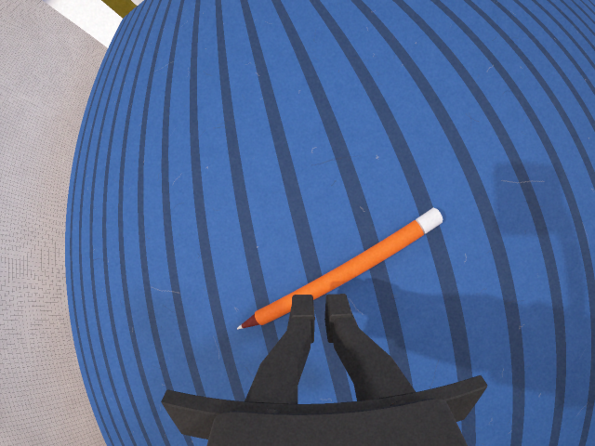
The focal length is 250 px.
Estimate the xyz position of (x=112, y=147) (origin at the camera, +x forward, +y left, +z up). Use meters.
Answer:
(0.266, 0.247, 0.101)

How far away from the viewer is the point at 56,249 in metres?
0.339

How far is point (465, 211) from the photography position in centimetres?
13.1

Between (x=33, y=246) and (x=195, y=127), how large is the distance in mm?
425

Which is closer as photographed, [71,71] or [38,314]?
[38,314]

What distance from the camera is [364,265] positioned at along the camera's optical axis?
136 mm

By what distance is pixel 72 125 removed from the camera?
1.366 ft

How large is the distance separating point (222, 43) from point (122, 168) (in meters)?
0.186

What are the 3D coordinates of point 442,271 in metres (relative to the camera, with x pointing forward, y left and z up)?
(0.130, -0.084, -0.028)

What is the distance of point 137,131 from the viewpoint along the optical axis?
9.81 inches

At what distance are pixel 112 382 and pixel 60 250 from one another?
32.2cm

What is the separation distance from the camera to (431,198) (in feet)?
0.457

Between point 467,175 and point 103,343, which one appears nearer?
point 467,175

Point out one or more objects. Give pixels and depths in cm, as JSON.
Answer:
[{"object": "pen", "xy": [350, 268], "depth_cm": 13.8}]

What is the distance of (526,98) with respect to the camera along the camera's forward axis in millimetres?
122

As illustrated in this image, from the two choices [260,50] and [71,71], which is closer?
[260,50]

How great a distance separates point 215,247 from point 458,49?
10.02 inches

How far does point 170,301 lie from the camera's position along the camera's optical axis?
18.7 centimetres
